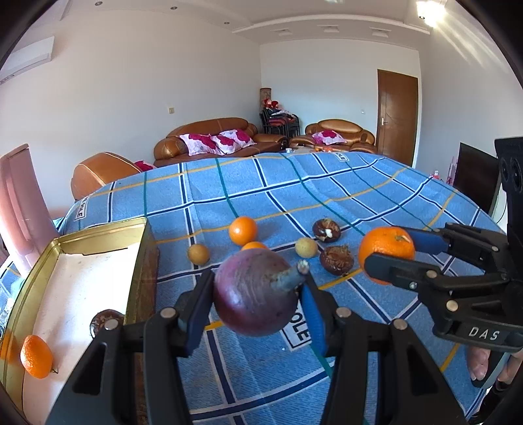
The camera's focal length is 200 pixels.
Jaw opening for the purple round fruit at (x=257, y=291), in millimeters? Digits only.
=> 45
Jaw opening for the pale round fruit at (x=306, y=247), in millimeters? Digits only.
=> 28
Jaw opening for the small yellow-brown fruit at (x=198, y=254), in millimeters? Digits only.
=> 27
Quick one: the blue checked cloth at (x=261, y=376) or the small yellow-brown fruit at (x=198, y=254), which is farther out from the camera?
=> small yellow-brown fruit
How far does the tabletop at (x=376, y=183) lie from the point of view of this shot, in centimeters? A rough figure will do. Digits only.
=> 40
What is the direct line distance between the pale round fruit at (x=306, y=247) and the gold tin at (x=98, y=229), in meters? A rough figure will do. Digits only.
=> 0.28
